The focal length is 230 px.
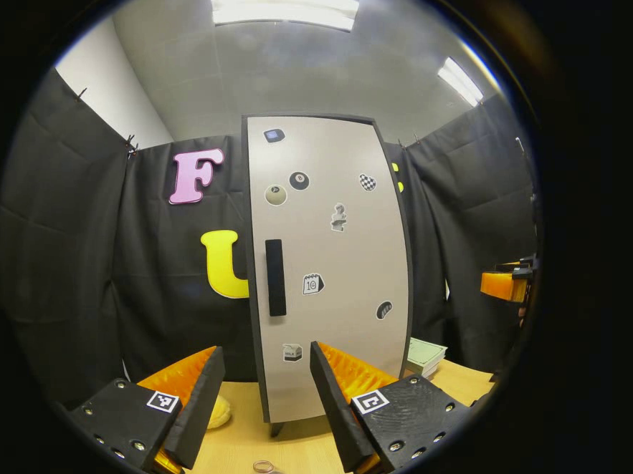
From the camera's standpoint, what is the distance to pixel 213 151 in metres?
0.992

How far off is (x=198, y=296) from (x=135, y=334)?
40.8 cm

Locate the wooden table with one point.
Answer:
[305, 452]

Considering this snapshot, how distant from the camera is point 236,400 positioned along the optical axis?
23.94 inches

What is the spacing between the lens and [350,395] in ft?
0.275

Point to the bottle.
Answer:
[262, 470]

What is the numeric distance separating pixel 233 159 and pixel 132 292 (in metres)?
0.885

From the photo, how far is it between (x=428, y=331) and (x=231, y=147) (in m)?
1.531

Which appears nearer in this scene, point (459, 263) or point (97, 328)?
point (97, 328)

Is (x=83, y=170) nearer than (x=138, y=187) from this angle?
Yes

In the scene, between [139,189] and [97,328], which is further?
[139,189]

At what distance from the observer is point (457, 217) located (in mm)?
1197

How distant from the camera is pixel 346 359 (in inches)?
4.89

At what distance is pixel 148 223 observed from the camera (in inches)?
33.60

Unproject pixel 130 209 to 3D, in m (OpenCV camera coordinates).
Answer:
(-0.892, -0.159, 0.833)

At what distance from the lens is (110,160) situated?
803 millimetres

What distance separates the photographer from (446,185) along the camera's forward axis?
1.259 metres

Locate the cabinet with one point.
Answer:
[327, 262]

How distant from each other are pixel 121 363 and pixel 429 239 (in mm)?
1803

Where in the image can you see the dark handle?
(274, 277)

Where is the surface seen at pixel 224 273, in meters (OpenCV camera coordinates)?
(-0.366, 0.168, 0.848)
